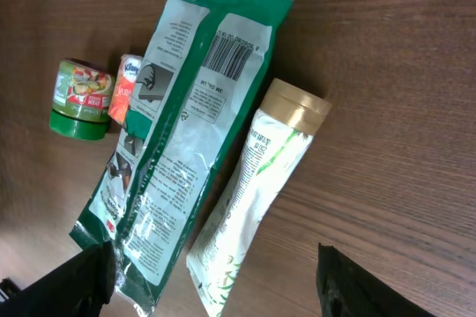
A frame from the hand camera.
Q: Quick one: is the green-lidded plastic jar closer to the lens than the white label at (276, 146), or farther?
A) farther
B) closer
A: A
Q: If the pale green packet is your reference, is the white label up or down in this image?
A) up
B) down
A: B
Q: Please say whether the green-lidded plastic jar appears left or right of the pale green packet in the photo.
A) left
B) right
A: A
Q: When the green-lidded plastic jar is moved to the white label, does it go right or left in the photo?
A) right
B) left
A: A
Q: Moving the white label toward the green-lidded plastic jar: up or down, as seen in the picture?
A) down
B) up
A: B
